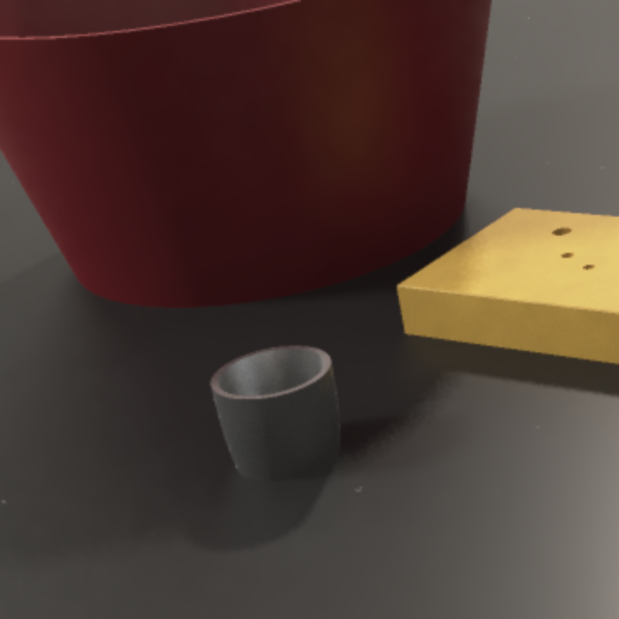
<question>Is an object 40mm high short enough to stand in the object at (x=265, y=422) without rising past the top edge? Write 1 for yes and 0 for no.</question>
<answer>0</answer>
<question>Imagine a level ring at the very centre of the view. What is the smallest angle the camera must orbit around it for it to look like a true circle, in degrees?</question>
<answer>69</answer>
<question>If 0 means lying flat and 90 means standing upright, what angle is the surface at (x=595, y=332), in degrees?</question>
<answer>90</answer>
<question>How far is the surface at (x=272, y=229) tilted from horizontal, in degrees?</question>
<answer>74</answer>
